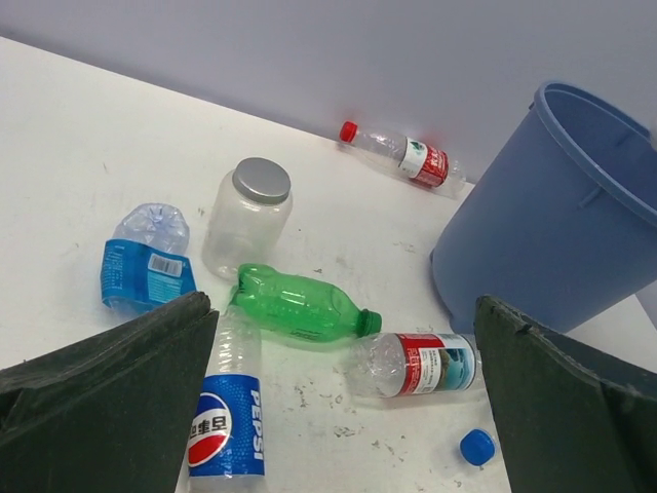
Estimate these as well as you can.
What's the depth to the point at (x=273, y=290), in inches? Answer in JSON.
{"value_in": 17.1}

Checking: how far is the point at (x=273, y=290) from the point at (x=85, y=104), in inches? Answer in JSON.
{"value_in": 14.2}

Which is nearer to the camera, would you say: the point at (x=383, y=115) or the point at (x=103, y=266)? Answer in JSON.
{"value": "point at (x=103, y=266)"}

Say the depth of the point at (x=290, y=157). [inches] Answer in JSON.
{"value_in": 26.1}

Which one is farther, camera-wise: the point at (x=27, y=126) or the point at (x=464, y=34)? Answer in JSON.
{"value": "point at (x=464, y=34)"}

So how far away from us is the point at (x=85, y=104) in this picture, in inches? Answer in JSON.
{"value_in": 22.6}

